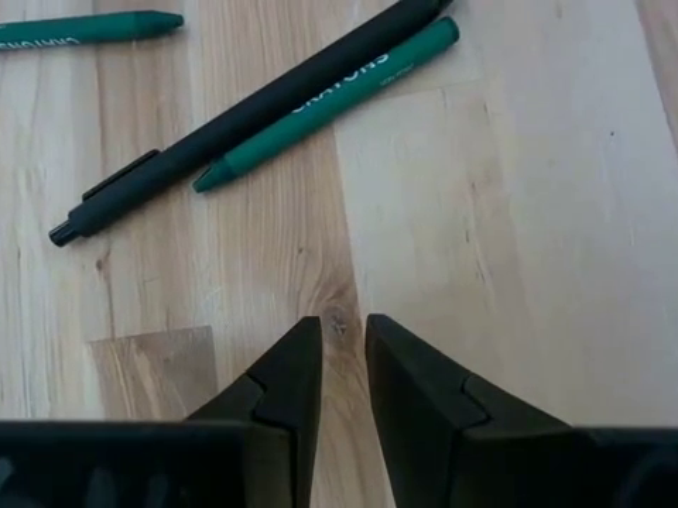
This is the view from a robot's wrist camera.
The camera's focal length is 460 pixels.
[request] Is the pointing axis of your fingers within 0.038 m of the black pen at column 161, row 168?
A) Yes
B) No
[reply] B) No
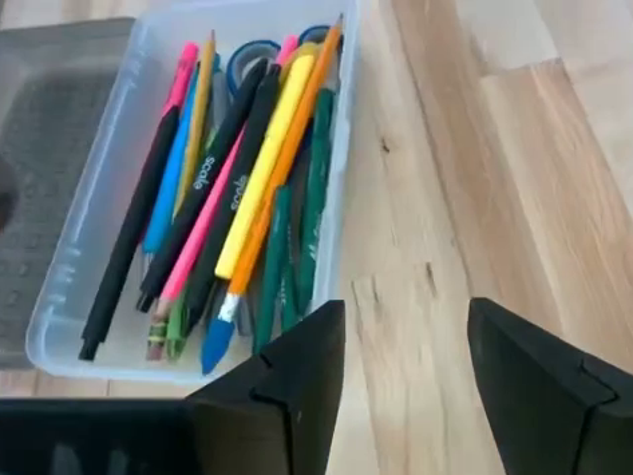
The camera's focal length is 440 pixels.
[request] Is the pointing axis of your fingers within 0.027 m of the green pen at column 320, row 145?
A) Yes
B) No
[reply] B) No
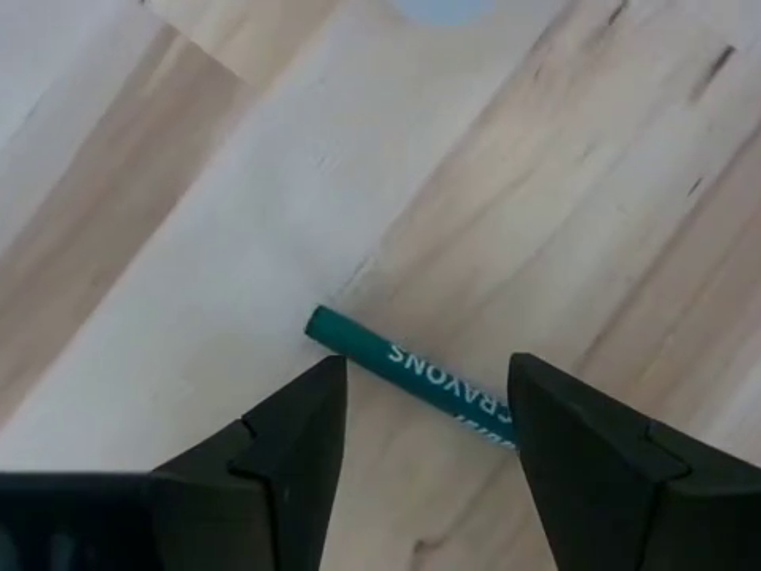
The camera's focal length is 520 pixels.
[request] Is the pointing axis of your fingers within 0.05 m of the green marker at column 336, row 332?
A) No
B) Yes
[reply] B) Yes
